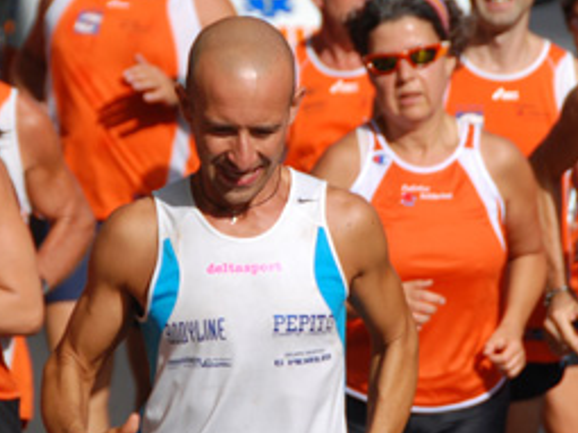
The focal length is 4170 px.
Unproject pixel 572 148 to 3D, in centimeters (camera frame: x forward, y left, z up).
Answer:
(1192, -81, 19)

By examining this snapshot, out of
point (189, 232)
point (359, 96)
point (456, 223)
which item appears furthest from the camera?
point (359, 96)

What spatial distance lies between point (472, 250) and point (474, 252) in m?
0.01

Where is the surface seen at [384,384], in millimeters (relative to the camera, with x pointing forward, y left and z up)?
(9178, -210, -369)

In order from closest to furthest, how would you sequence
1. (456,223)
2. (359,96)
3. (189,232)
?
(189,232) → (456,223) → (359,96)

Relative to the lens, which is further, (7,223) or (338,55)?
(338,55)

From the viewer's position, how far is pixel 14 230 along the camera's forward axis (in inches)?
400

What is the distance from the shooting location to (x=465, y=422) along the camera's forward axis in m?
11.1

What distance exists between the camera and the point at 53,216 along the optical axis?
1188 centimetres

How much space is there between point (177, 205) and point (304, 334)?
396 millimetres

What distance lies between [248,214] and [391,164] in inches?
96.0

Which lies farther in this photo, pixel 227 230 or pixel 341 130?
pixel 341 130

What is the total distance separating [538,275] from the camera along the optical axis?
11.3 metres

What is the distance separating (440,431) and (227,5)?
4.51 m

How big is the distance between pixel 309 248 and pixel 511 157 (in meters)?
2.58

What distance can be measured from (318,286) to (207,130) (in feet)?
1.37

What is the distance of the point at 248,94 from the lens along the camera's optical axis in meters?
8.42

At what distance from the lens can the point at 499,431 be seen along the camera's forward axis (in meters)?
11.3

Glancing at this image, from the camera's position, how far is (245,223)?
28.6ft

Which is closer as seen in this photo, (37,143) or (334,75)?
(37,143)

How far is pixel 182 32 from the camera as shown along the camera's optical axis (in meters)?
15.1

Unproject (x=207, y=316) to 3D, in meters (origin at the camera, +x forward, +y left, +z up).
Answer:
(8.60, 0.17, -0.21)

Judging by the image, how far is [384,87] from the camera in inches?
437
